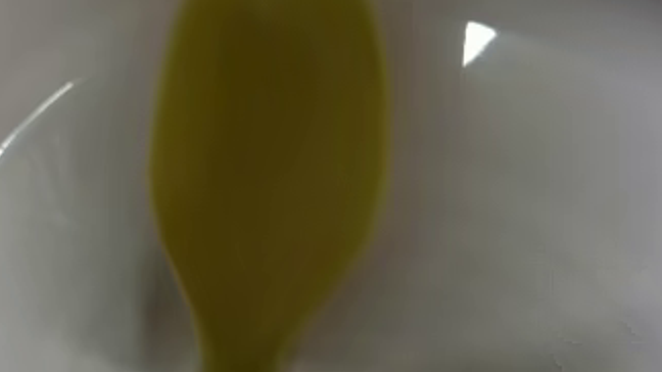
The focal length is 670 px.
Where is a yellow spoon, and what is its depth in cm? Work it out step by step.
Location: (270, 111)
Edge pixels: (166, 250), (352, 259)
Span in pixels = √((352 − 166)² + (259 − 250)²) = 186 px
Physical span ≈ 2.8 cm
Depth = focal length × physical span / span in pixels = 670 × 2.8 / 186 = 10.1 cm
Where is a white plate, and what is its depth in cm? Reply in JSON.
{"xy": [620, 301], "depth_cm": 9.6}
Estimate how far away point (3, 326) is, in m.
0.110
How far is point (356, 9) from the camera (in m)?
0.090
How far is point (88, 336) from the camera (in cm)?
10.9
